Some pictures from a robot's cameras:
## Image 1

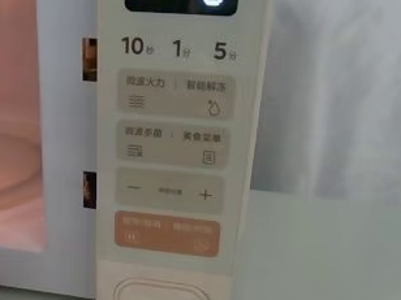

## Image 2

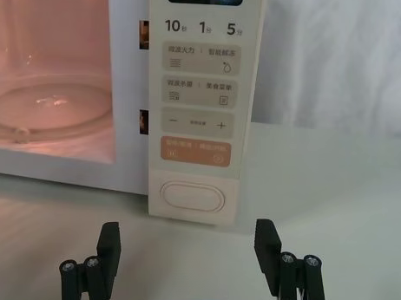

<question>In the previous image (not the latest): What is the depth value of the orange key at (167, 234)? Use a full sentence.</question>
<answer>The distance from the camera to the orange key at (167, 234) comes out to 28.6 cm.</answer>
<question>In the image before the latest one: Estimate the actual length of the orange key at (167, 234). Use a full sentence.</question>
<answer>At its longest, the orange key at (167, 234) measures roughly 5.9 cm.</answer>
